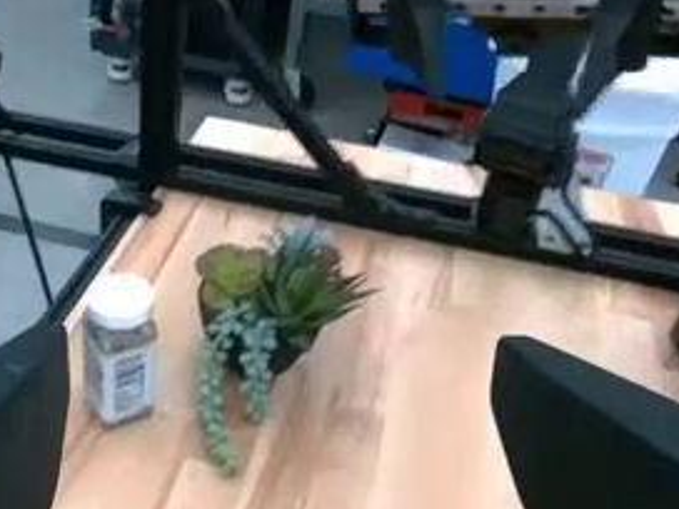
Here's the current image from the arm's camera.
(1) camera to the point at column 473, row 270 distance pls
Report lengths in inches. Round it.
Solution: approx. 32 in
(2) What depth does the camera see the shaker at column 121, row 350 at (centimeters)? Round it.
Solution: approx. 53 cm
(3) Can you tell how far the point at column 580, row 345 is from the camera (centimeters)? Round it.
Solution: approx. 74 cm
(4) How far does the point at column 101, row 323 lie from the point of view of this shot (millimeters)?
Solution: approx. 522 mm
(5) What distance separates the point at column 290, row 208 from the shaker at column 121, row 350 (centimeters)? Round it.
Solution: approx. 35 cm
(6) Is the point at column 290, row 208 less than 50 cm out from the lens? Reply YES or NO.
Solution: NO
